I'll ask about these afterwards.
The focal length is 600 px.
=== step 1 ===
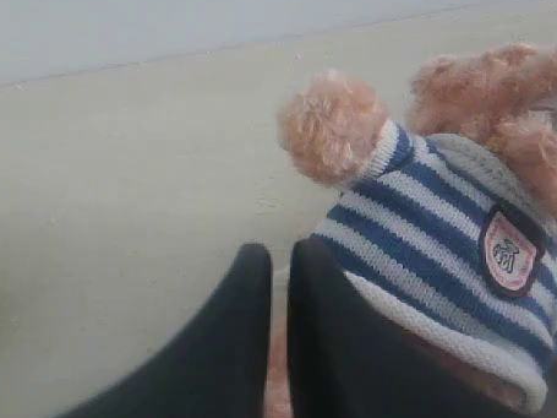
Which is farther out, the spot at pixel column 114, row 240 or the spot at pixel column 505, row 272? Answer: the spot at pixel column 114, row 240
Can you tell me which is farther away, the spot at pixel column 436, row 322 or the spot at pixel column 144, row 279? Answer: the spot at pixel column 144, row 279
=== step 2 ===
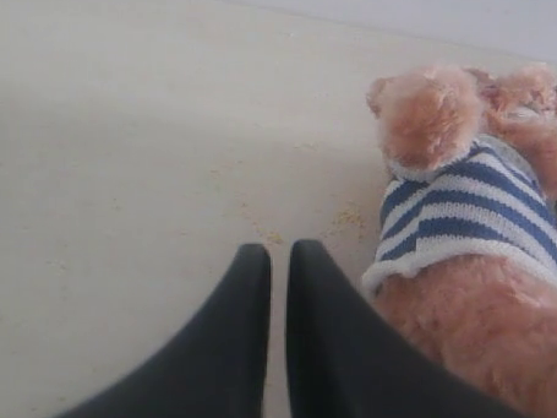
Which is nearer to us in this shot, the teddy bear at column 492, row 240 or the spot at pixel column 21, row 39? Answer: the teddy bear at column 492, row 240
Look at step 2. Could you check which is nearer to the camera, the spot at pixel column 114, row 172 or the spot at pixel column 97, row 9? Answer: the spot at pixel column 114, row 172
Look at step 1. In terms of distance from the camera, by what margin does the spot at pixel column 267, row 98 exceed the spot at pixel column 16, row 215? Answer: 0.088 m
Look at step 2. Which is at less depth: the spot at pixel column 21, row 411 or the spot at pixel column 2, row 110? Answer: the spot at pixel column 21, row 411
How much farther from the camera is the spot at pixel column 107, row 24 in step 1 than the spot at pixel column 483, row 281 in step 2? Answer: 0.372 m
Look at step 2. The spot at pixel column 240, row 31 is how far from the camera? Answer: 0.602 m
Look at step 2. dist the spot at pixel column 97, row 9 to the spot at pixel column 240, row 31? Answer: 0.141 m
